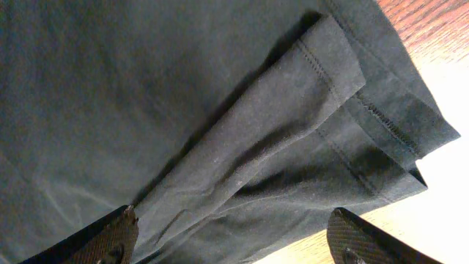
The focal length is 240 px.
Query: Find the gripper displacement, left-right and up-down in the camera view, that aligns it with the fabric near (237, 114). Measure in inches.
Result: 0.1 in to the right; 0.3 in up
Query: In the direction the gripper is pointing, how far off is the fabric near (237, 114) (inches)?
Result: about 3.7 in
